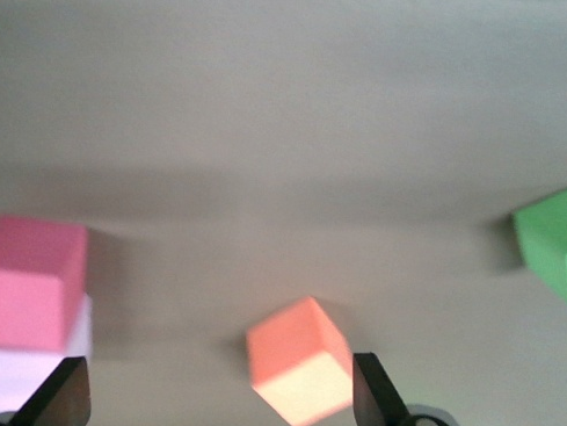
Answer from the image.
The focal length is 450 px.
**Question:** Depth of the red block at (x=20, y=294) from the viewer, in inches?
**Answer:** The depth is 9.8 in.

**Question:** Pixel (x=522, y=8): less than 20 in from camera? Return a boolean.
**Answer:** true

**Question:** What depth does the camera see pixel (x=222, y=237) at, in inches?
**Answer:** Roughly 12.9 in.

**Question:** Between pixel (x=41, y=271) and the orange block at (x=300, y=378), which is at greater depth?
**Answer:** It's the orange block at (x=300, y=378).

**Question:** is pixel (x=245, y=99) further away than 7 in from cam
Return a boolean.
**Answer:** true

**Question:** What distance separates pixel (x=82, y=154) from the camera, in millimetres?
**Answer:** Approximately 280 mm.

